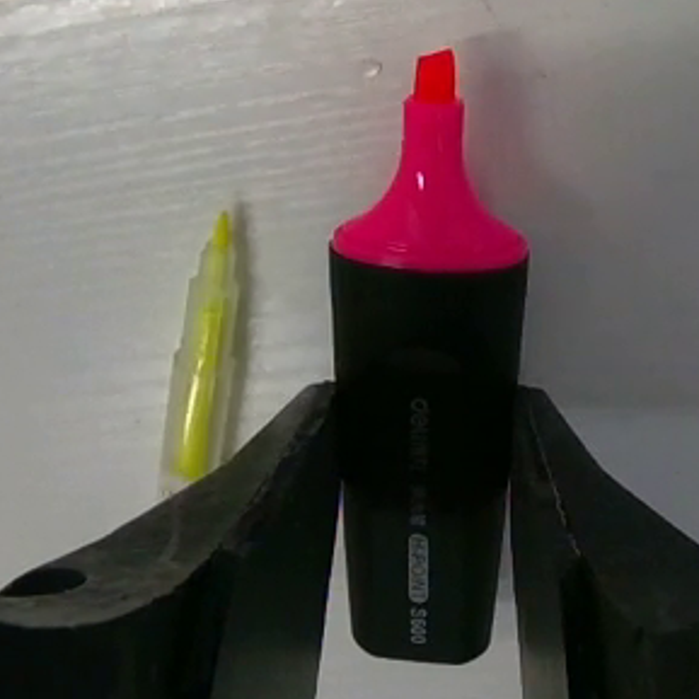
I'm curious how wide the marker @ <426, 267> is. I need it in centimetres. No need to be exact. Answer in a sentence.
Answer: The marker @ <426, 267> has a width of 3 cm.
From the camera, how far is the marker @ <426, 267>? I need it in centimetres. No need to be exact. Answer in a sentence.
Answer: The depth of the marker @ <426, 267> is 13 cm.
